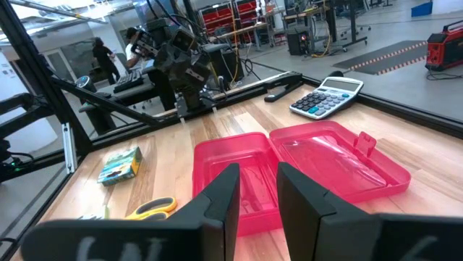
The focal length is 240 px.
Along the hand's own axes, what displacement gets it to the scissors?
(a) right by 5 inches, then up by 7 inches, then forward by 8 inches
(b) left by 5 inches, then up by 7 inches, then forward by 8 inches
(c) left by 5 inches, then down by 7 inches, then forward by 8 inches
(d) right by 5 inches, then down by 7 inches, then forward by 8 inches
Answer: c
